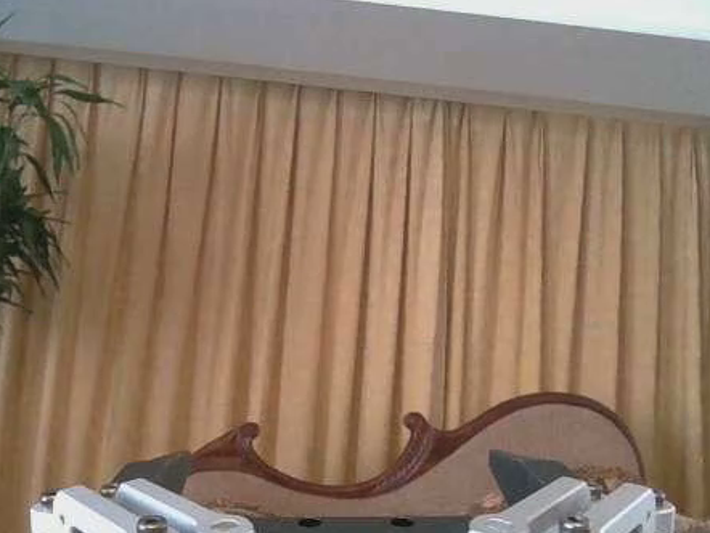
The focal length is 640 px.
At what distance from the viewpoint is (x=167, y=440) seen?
246.4 centimetres

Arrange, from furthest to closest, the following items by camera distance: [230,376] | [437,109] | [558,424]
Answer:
[437,109] → [230,376] → [558,424]

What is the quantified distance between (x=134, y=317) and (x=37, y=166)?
2.389 feet

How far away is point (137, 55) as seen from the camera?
265.0 cm

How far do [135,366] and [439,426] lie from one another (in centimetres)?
128.9

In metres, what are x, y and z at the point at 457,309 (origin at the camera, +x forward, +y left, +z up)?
(2.776, -0.436, -0.188)

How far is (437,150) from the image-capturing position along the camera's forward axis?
112.28 inches

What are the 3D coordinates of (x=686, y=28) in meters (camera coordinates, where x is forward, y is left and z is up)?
(2.194, -1.072, 0.770)

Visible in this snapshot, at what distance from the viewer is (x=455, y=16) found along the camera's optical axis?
2.140 metres

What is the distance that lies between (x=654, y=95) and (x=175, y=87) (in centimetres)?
197.0

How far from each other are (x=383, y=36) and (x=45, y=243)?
4.516 feet

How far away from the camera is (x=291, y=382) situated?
2.600 meters

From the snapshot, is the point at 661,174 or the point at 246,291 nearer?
the point at 246,291

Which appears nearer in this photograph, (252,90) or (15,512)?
(15,512)

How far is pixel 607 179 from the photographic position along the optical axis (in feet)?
9.834

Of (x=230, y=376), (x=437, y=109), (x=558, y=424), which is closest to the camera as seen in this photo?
(x=558, y=424)

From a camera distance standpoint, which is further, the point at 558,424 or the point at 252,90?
the point at 252,90

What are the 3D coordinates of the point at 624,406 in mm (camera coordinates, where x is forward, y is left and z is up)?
(2798, -1168, -616)

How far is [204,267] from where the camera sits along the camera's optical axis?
8.700ft

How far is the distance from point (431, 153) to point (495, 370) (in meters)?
0.989

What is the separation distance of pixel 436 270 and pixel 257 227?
783mm

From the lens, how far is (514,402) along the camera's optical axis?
2211mm

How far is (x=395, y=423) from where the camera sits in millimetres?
2577
